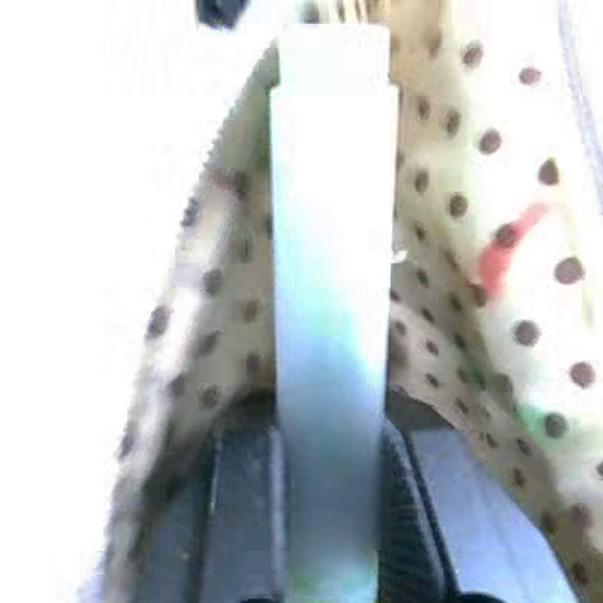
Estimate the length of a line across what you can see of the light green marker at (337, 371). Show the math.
Physical size ≈ 1.5 cm
Endpoints: (276, 371), (386, 371)
Size in pixels = 386 - 276 = 110 px
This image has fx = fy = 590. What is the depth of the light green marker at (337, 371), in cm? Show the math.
Distance from the camera = focal length × physical size / size in pixels = 590 × 1.5 / 110 = 8.0 cm
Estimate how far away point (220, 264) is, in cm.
8.1
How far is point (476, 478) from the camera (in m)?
0.069
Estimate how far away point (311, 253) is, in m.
0.074
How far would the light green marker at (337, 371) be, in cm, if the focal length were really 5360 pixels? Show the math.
Distance from the camera = focal length × physical size / size in pixels = 5360 × 1.5 / 110 = 73.1 cm
